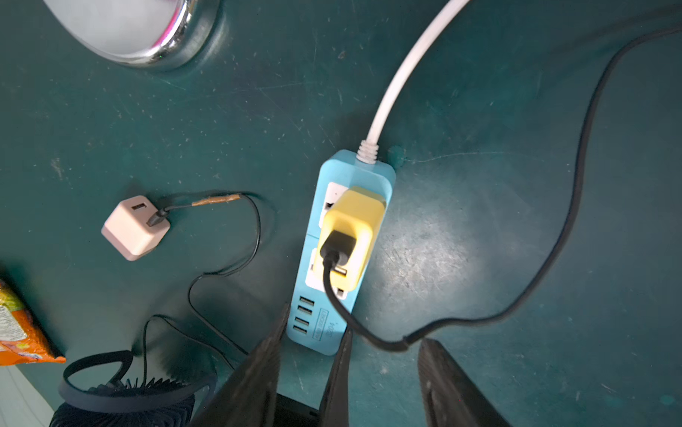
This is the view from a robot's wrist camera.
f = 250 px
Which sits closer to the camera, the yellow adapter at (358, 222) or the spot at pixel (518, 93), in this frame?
In this photo, of the yellow adapter at (358, 222) and the spot at pixel (518, 93), the one closer to the camera is the yellow adapter at (358, 222).
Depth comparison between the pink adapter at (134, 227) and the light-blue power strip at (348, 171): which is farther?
Given the pink adapter at (134, 227) and the light-blue power strip at (348, 171), the farther one from the lens is the pink adapter.
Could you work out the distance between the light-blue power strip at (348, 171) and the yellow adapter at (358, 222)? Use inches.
The direct distance between the light-blue power strip at (348, 171) and the yellow adapter at (358, 222) works out to 1.5 inches.
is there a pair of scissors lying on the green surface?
no, no scissors in view
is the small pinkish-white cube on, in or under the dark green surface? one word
on
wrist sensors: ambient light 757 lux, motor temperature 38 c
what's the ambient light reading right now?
757 lux
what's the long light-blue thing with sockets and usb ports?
a power strip
